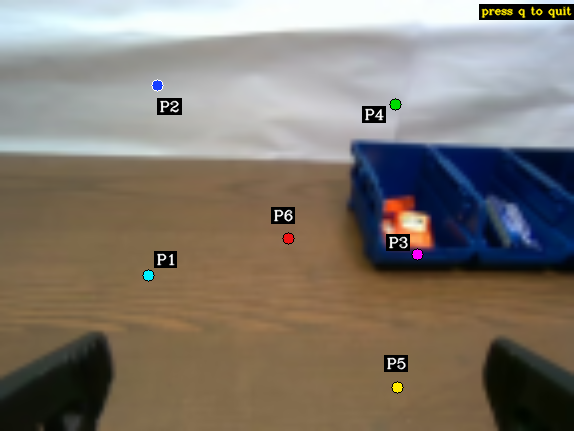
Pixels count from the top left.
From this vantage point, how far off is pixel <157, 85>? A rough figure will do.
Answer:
56 cm
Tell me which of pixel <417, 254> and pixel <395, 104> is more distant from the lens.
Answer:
Pixel <395, 104>
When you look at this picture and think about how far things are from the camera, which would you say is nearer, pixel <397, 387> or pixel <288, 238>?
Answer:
Pixel <397, 387>
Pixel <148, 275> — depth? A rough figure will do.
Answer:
37 cm
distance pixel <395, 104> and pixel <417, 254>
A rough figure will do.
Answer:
29 cm
